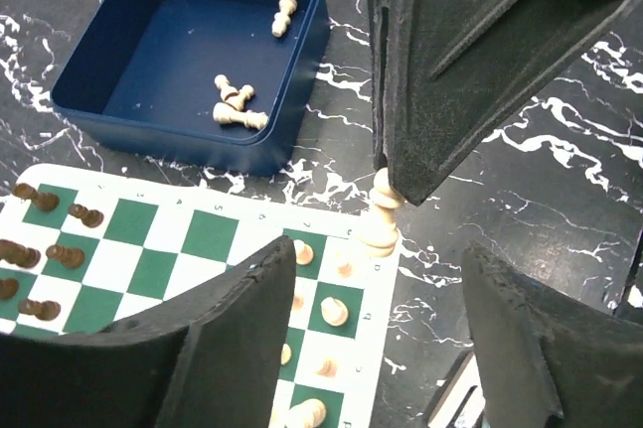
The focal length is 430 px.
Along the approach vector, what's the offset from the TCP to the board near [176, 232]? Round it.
about 12 cm
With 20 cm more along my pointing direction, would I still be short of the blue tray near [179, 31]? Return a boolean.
true
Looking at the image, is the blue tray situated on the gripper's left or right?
left
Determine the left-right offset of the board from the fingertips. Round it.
17 cm left
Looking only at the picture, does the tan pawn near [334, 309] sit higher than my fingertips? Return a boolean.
false
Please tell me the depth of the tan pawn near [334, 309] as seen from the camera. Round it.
about 30 cm
